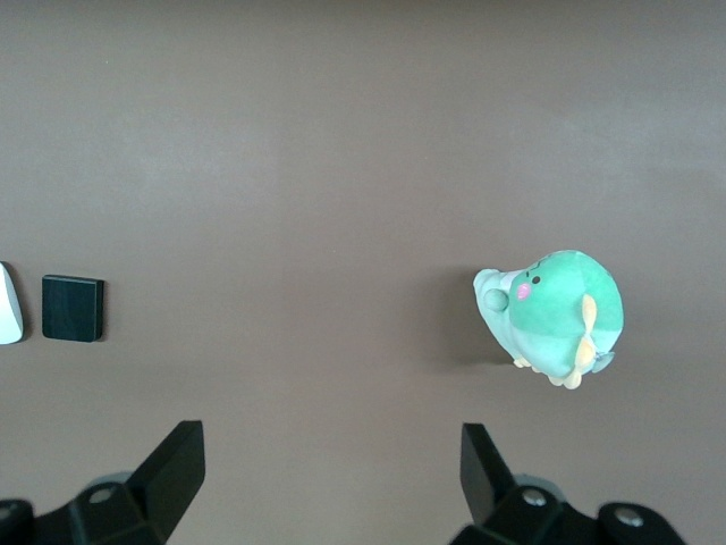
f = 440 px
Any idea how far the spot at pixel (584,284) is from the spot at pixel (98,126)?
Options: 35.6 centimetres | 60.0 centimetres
60.0 centimetres
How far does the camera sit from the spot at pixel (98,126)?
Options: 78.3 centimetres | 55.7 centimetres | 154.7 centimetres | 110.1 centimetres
55.7 centimetres
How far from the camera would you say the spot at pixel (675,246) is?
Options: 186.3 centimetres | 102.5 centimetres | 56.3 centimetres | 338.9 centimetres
56.3 centimetres
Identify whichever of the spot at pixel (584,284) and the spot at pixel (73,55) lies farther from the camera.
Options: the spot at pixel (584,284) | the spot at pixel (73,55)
the spot at pixel (73,55)
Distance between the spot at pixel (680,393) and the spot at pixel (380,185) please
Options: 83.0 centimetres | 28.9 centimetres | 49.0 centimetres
49.0 centimetres
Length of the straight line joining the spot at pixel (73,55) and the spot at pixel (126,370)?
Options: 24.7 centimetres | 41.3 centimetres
41.3 centimetres
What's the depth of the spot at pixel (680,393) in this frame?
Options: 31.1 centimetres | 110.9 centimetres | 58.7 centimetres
58.7 centimetres
